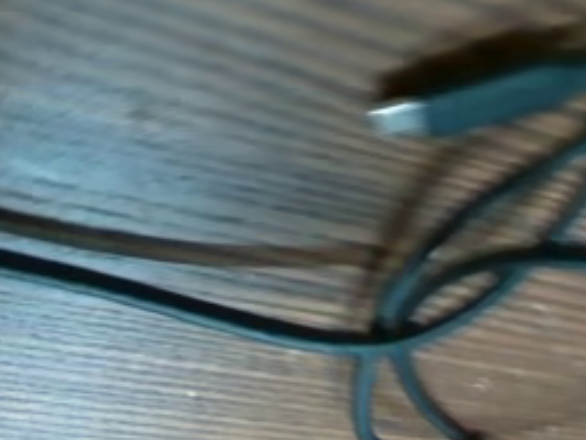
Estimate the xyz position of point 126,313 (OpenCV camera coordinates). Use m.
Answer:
(-0.033, 0.018, 0.146)

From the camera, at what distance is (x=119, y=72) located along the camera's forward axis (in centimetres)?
11.3

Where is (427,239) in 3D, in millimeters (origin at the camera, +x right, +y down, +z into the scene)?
(26, 4, 147)

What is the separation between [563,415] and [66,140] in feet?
0.475

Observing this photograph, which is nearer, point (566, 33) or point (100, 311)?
point (566, 33)

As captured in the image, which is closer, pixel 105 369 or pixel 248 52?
pixel 248 52

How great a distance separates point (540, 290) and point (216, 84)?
0.087 m

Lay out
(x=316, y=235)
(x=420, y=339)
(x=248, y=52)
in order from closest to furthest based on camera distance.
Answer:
1. (x=248, y=52)
2. (x=316, y=235)
3. (x=420, y=339)

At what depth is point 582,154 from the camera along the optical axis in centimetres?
13.9

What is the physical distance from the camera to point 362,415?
181mm

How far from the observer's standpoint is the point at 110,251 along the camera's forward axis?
135mm

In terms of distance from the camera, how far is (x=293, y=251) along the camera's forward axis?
0.143m

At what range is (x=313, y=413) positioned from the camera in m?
0.177

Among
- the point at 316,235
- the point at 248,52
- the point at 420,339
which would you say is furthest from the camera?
the point at 420,339

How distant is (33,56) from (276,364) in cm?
8.5

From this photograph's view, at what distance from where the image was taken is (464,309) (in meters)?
0.162

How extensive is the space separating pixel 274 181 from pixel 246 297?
2.9 cm

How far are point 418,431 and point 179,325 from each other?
74 millimetres

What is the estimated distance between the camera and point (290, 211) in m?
0.136

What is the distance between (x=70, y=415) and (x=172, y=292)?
0.043 m

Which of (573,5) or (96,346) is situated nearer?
(573,5)

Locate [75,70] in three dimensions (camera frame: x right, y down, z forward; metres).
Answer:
(-0.033, -0.022, 0.111)

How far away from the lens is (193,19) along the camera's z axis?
0.109m
